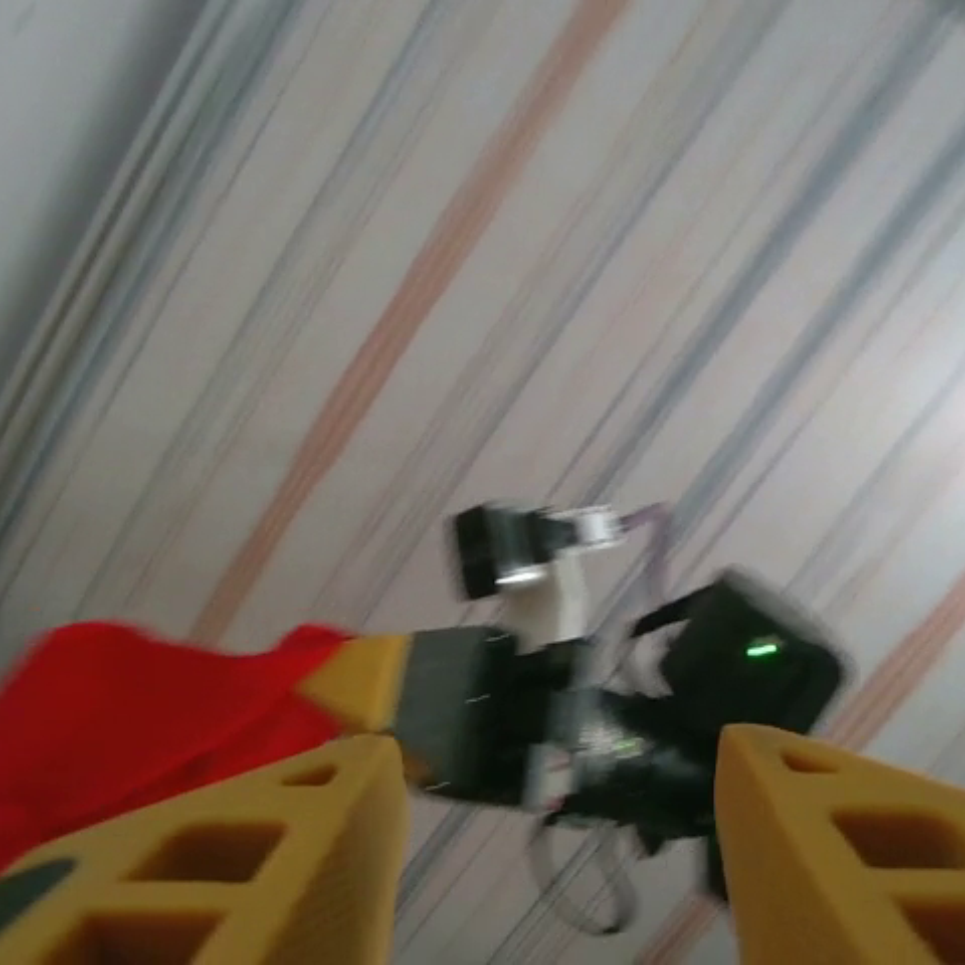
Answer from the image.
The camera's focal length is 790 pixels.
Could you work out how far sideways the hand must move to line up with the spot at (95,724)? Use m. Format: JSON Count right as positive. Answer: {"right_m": -0.152}
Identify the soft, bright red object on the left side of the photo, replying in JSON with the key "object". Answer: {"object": "cloth"}
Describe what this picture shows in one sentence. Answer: Seen between two yellow gripper fingers, a dark robot arm with a yellow-tipped gripper holds a piece of red fabric in front of a pale surface with orange and grey stripes.
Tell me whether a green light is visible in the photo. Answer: Yes, a green light is visible.
